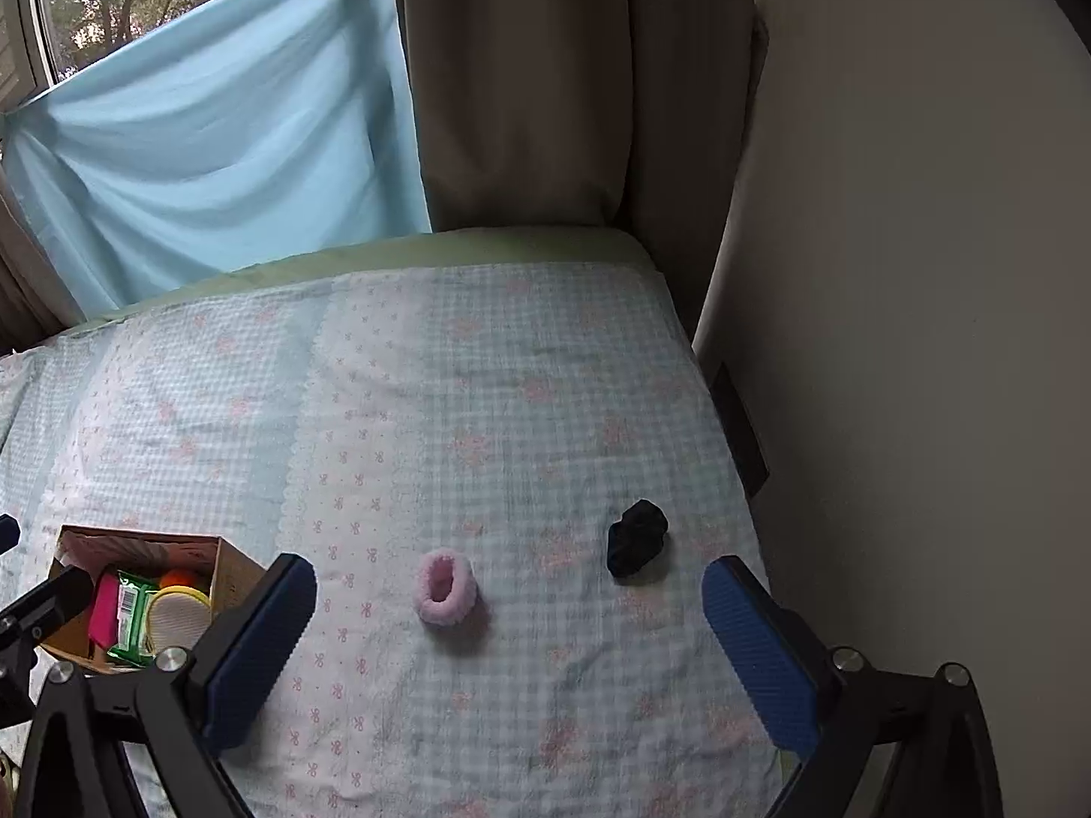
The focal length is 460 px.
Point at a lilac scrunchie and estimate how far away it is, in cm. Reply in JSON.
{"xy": [448, 592], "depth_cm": 41.7}
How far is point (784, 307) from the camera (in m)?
0.587
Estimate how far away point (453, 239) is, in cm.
79.2
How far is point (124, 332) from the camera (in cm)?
75.1
